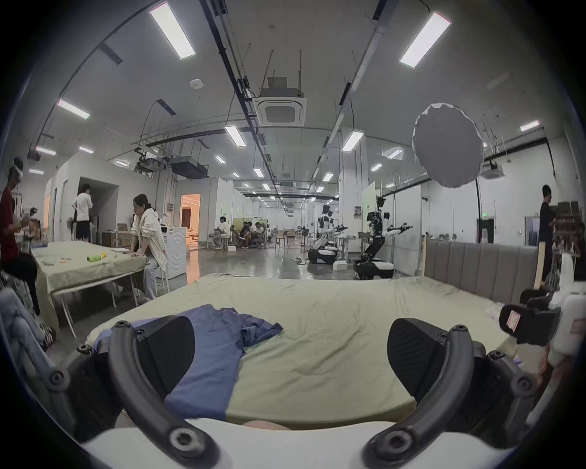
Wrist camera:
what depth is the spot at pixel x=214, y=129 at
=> Close to 576.8 cm.
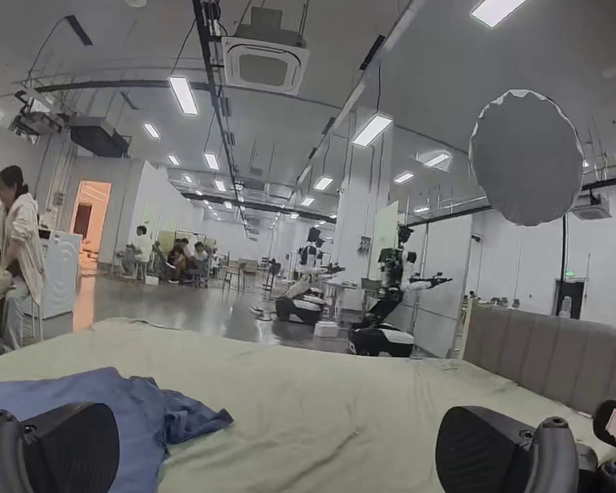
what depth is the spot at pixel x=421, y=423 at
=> Close to 66.2 cm.
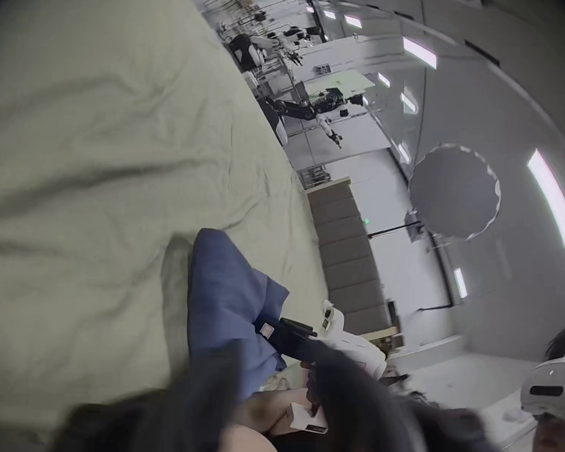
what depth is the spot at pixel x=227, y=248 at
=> Close to 24.0 cm.
